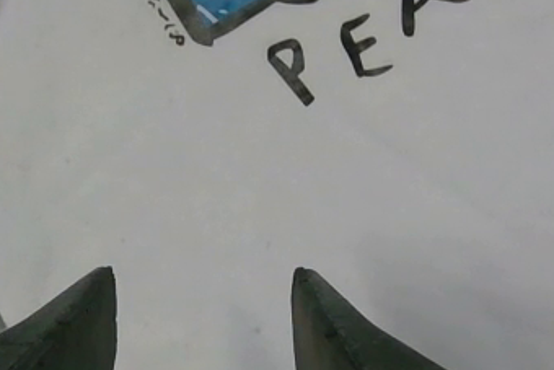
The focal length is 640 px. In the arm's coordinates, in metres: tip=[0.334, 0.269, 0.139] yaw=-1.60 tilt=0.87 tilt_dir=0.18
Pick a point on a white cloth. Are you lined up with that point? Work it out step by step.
White cloth: pixel (514, 194)
Spot straight below the gripper: (284, 238)
Offset right in the picture ~ 0.089 m
Offset up in the picture ~ 0.018 m
Picture right, in the arm's axes = (cos(yaw), sin(yaw)) = (cos(-1.60), sin(-1.60)) = (-0.029, -1.000)
Picture up, in the arm's axes = (-sin(yaw), cos(yaw)) = (1.000, -0.029)
Move = offset right * picture right + offset up * picture up = 0.089 * (-0.029, -1.000) + 0.018 * (1.000, -0.029) = (0.015, -0.090) m
Goal = tip + move = (0.334, 0.269) + (0.015, -0.090) = (0.349, 0.179) m
Length of the move = sqrt(0.015**2 + (-0.090)**2) = 0.091 m
Lined up (within 0.02 m)? 0.091 >= 0.02, so no
